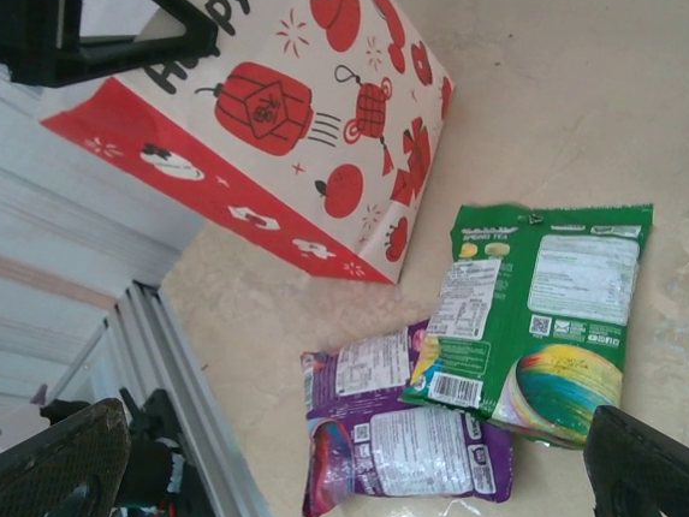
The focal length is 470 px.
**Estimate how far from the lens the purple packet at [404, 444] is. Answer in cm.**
31.3 cm.

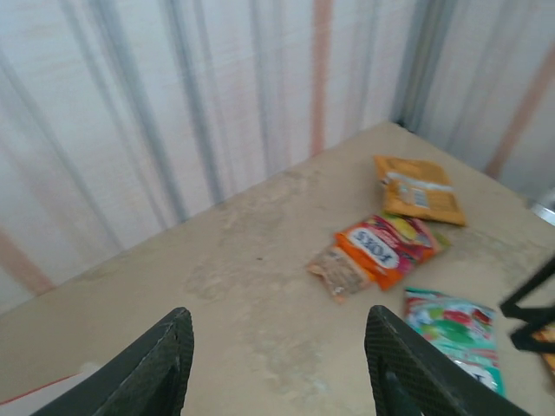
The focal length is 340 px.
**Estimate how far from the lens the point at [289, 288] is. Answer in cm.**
57.3 cm.

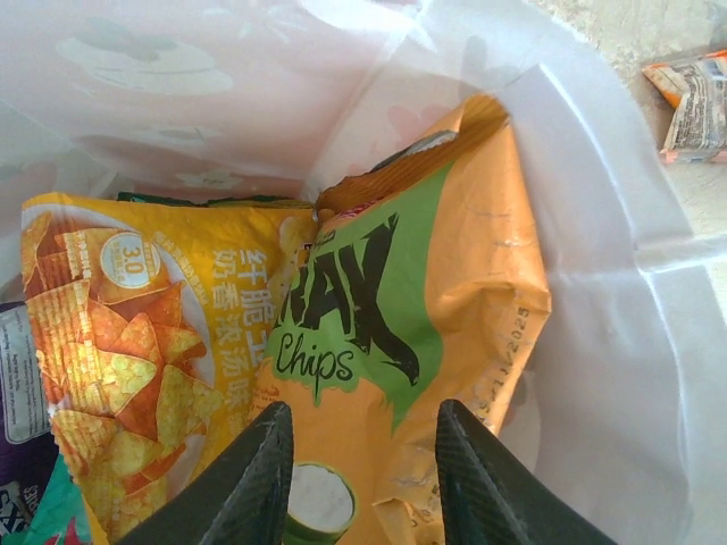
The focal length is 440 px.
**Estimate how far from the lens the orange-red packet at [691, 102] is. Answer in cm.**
34.9 cm.

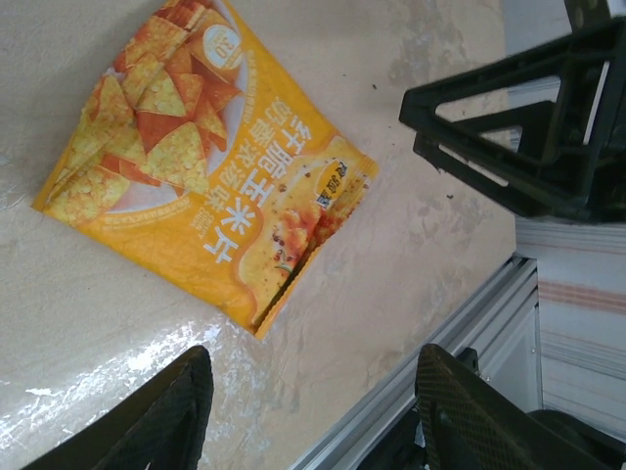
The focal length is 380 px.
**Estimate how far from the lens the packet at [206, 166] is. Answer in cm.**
18.4 cm.

